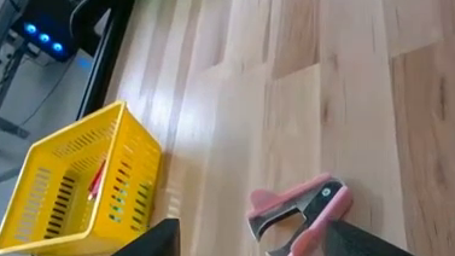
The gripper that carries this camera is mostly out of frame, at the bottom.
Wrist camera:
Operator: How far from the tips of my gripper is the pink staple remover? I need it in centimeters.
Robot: 10.8
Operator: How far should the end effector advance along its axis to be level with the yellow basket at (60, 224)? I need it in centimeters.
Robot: 25.4
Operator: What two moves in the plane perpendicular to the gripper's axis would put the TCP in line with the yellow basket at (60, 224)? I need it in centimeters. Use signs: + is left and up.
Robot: (17.0, -12.0)
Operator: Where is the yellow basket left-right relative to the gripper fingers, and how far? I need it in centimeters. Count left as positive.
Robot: 17.0
